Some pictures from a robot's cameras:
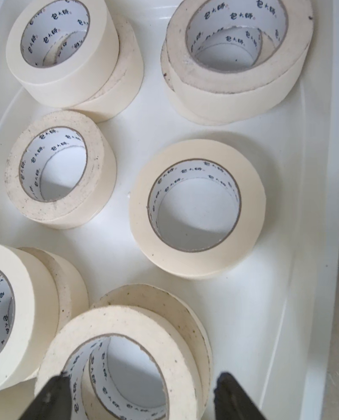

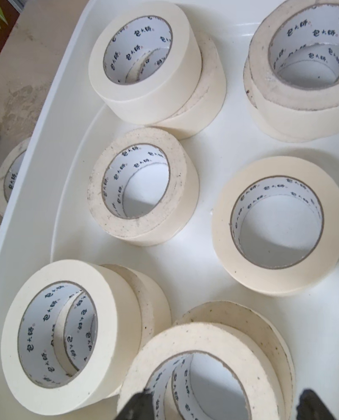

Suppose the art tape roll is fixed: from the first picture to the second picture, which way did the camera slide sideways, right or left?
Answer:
left
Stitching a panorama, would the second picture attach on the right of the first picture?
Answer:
no
